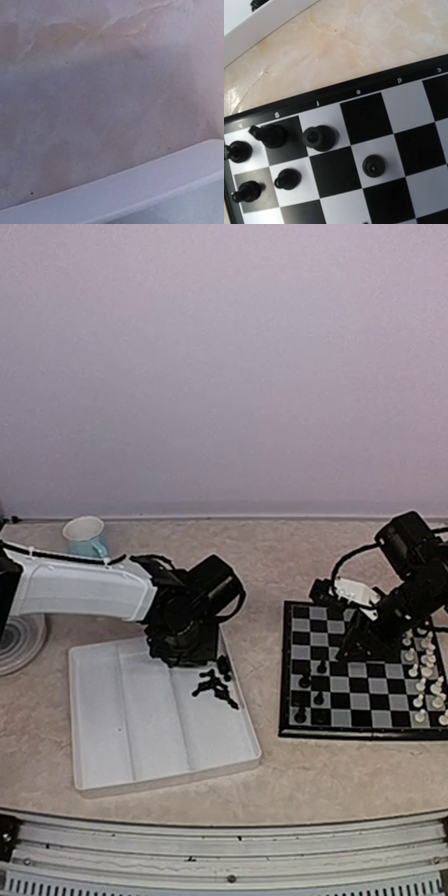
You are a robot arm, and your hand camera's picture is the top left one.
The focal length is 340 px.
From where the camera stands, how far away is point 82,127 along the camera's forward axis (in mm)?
97

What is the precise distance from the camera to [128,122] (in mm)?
98

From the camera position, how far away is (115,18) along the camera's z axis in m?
0.098

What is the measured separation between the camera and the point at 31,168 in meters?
0.096

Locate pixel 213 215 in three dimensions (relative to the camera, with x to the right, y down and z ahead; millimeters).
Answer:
(32, 32, 99)

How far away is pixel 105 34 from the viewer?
98 millimetres

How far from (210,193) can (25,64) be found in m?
0.067

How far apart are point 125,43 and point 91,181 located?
0.041 m

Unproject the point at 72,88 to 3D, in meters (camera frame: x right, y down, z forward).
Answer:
(-0.011, -0.007, 0.097)

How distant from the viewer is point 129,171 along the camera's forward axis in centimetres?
9.5

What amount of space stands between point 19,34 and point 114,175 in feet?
0.162

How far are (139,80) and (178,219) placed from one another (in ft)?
0.141

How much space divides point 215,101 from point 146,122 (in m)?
0.023

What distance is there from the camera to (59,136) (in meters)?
0.096

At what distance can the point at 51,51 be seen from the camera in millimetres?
96

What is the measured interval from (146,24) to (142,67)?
0.013 meters

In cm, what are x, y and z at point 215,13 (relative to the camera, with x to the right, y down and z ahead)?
(3.3, -3.1, 10.1)

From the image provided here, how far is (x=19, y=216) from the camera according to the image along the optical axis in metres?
0.081
